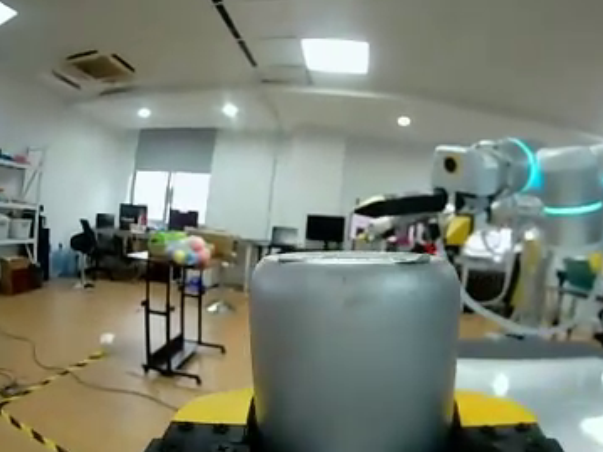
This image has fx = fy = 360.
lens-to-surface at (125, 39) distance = 2.77 m.
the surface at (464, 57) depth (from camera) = 2.69 m.
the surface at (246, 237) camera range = 4.98 m.
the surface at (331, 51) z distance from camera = 2.99 m.
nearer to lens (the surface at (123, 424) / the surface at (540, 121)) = The surface at (123, 424).
